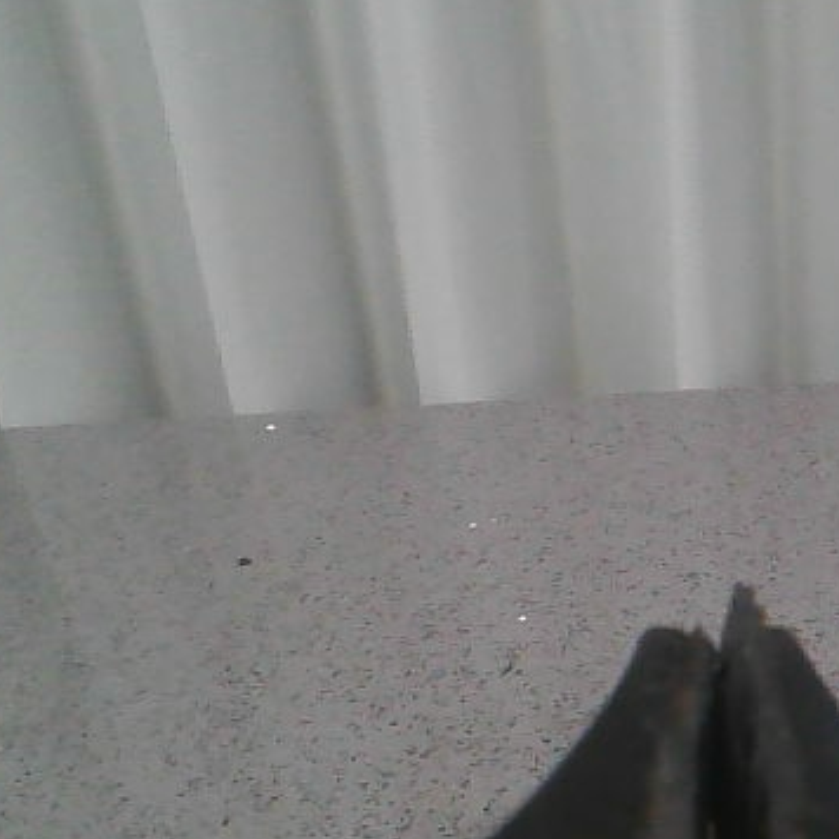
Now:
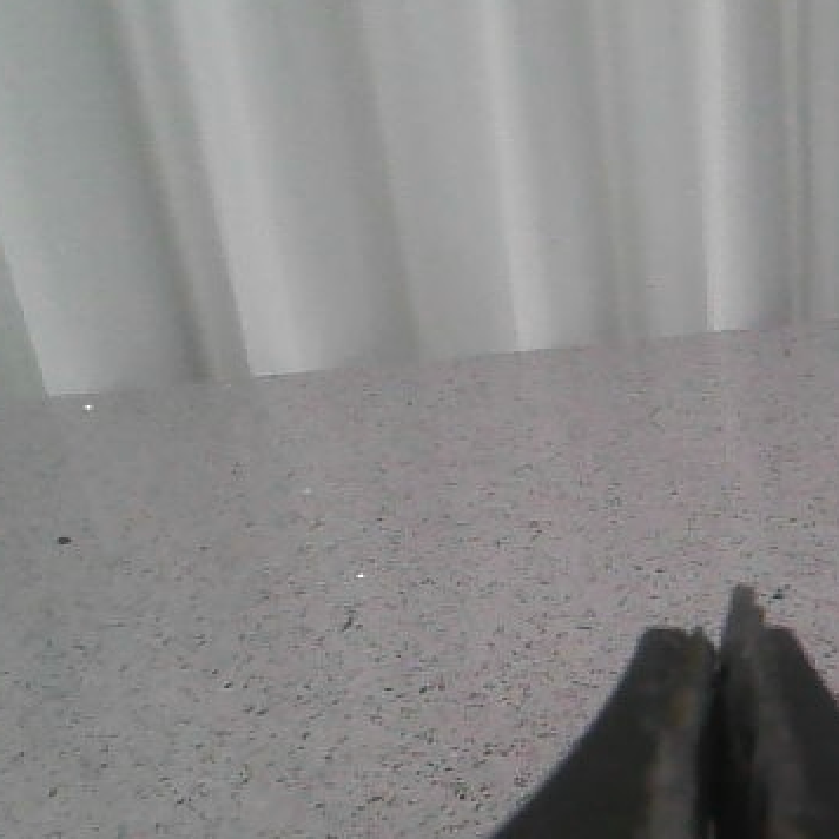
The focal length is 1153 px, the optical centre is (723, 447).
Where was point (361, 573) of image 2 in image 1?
[522, 616]
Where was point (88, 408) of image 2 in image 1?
[271, 429]
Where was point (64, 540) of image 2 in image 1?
[245, 562]
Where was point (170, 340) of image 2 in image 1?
[350, 366]
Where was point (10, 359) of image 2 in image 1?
[203, 378]
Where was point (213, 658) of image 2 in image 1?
[379, 694]
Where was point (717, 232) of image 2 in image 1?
out of view
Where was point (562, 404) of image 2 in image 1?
[721, 448]
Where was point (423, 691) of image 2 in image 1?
hidden
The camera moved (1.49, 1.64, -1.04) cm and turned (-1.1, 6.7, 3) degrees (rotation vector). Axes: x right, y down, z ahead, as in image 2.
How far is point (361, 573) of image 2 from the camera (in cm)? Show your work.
Match in image 1: (522, 616)
Lens distortion: small
With the camera's turn undone = (522, 616) rotated by (1.1, -6.7, -3) degrees = (389, 612)
Shift in y = 612 - 573 = 39 px
Pixels from centre = 612 - 447 = 165 px
Depth = (focal length * move down - pixels from centre * move ahead) / shift = (1153 * 1.64 - 165 * (-1.04)) / 39 = (1890.92 - (-171.6)) / 39 = 2062.52 / 39 = 52.9 cm
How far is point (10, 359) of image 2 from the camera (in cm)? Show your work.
Match in image 1: (203, 378)
Lens distortion: too large to triangulate
Estimated depth ≈ 75.5 cm
